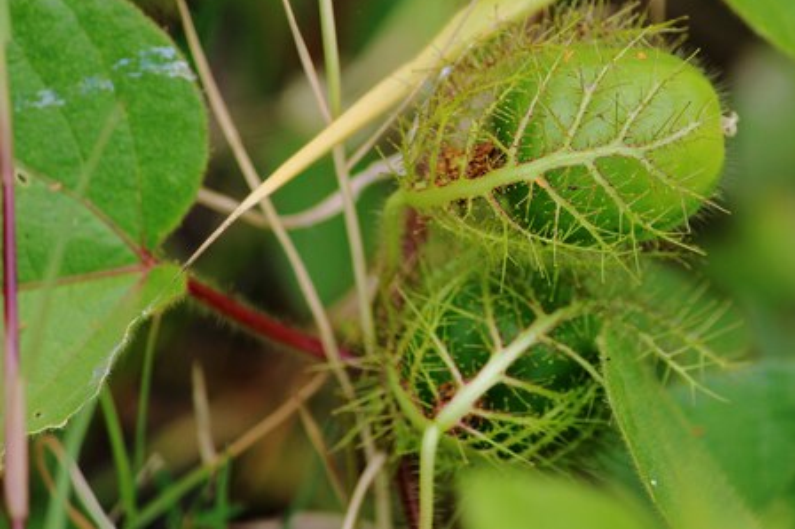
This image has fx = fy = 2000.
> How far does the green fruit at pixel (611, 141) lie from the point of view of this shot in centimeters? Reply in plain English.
The green fruit at pixel (611, 141) lies at roughly 17.9 cm from the camera.
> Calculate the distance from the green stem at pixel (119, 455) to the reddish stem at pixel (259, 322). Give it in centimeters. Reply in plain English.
The direct distance between the green stem at pixel (119, 455) and the reddish stem at pixel (259, 322) works out to 2.0 cm.
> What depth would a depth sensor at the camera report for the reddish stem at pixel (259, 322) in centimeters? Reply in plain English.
The distance between the lens and the reddish stem at pixel (259, 322) is 20.9 cm.
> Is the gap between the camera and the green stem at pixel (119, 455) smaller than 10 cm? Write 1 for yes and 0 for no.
0
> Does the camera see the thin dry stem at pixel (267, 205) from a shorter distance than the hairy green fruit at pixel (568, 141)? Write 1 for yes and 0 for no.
0
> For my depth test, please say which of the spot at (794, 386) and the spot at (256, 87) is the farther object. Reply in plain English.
Measured from the camera, the farther of the spot at (794, 386) and the spot at (256, 87) is the spot at (256, 87).
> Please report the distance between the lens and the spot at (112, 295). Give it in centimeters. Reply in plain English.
From where the picture was taken, the spot at (112, 295) is about 19.8 cm away.
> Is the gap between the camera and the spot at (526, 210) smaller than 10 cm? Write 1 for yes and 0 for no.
0
